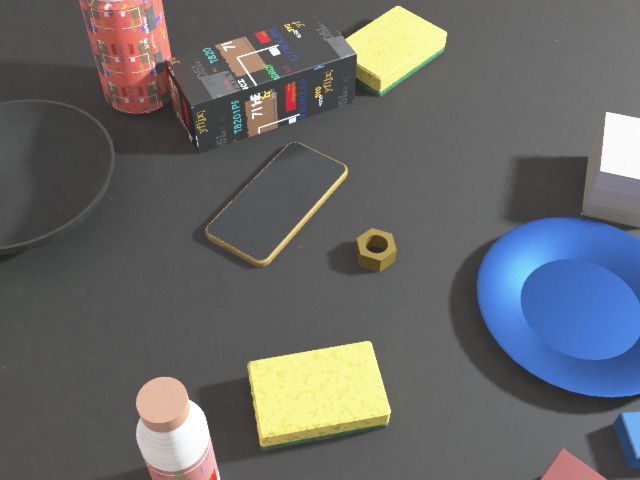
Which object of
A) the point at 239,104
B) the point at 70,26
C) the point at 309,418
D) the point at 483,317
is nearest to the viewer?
the point at 309,418

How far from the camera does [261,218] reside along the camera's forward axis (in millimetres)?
705

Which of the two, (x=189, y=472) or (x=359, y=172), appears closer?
(x=189, y=472)

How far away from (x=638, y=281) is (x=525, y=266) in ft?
0.316

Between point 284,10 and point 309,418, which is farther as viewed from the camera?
point 284,10

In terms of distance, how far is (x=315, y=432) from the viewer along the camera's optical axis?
22.35 inches

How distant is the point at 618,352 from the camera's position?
0.626 metres

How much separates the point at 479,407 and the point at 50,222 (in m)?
0.412

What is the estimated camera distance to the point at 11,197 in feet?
2.373

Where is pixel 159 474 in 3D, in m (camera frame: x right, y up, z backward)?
(-0.102, -0.149, -0.490)

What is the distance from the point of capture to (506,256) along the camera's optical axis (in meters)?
0.676

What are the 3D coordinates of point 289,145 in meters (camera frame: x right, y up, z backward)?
(-0.030, 0.094, -0.765)

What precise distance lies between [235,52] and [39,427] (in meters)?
0.397

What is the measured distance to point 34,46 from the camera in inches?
34.26

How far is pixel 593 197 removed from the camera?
2.306 feet

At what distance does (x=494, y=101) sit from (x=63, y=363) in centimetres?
50.5

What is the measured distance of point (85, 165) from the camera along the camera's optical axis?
0.737m

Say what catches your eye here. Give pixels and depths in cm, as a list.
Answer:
- plate [567, 303]: 65.6 cm
- nut [375, 241]: 69.1 cm
